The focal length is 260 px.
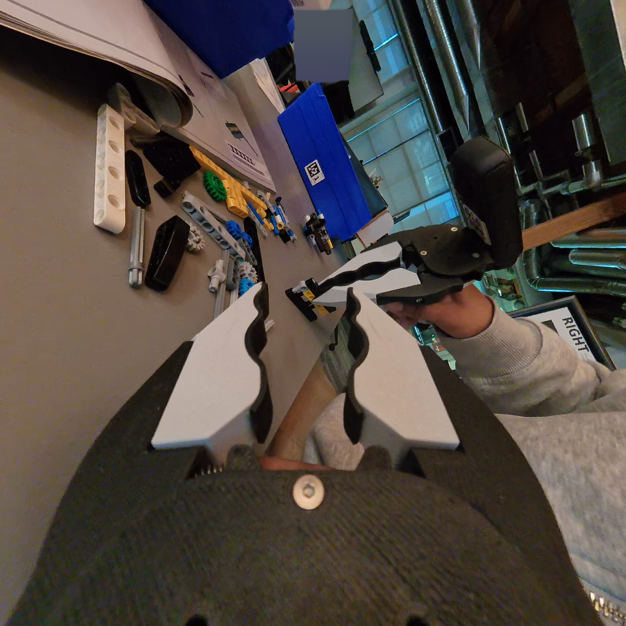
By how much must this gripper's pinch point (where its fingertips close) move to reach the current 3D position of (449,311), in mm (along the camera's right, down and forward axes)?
(139, 13, 115)

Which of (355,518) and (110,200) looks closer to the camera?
(355,518)

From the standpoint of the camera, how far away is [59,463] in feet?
0.241

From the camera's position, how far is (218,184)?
0.200 m

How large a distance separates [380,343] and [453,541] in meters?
0.056

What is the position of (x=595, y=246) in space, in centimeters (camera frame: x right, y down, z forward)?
(249.4, -58.8, 231.6)

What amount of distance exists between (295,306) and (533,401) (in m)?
0.269

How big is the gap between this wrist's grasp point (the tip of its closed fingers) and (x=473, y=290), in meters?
0.202

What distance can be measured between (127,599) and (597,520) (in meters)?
0.229

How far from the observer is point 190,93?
0.693ft

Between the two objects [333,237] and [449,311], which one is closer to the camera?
[449,311]

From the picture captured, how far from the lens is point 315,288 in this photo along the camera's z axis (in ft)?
0.860

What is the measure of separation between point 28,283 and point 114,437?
0.059 m

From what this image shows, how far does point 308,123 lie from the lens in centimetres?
53.0

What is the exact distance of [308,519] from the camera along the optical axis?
47 mm

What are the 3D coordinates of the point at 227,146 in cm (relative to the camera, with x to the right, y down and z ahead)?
(-7.9, -15.3, 24.2)

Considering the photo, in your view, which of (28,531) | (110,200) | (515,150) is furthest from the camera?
(515,150)

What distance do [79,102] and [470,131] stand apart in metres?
5.494

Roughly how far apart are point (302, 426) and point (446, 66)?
19.160ft

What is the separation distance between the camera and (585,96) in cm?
253.1

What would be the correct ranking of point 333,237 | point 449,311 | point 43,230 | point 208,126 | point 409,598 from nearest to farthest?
point 409,598 → point 43,230 → point 208,126 → point 449,311 → point 333,237

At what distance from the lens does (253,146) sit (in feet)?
1.050

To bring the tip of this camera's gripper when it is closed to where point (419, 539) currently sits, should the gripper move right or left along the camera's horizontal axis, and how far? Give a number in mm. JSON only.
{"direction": "right", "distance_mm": 18}

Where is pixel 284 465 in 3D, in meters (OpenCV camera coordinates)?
(-0.017, 0.092, 0.159)

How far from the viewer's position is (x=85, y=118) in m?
0.121

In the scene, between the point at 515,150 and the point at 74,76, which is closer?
the point at 74,76

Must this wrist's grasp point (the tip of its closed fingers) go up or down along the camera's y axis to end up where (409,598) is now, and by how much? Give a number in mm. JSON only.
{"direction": "down", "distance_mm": 56}
